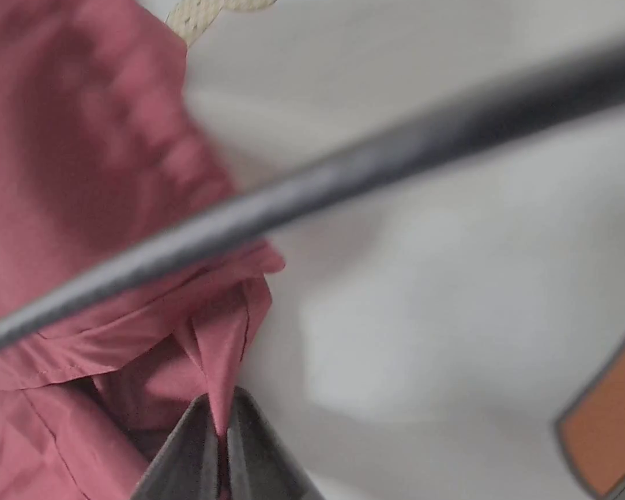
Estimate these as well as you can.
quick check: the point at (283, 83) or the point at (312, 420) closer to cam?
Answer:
The point at (312, 420), by the look of it.
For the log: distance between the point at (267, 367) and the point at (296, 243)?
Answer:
Just about 0.035 metres.
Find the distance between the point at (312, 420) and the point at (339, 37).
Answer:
Looks like 0.118 metres.
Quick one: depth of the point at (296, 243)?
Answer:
0.084 metres from the camera.
